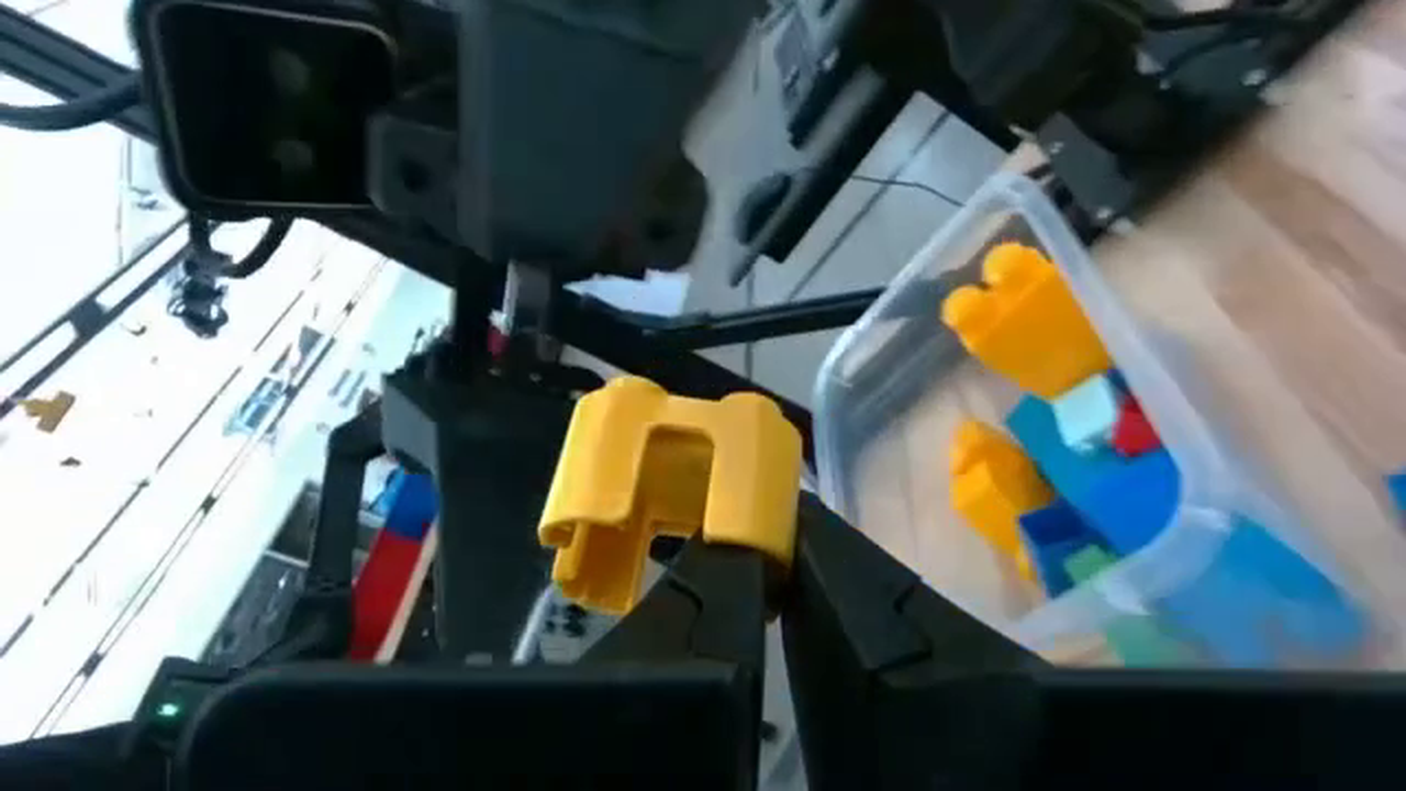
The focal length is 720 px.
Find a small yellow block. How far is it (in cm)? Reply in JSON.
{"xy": [998, 484], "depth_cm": 42.0}
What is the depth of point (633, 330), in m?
0.606
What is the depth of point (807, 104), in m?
1.008
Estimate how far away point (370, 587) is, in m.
2.879
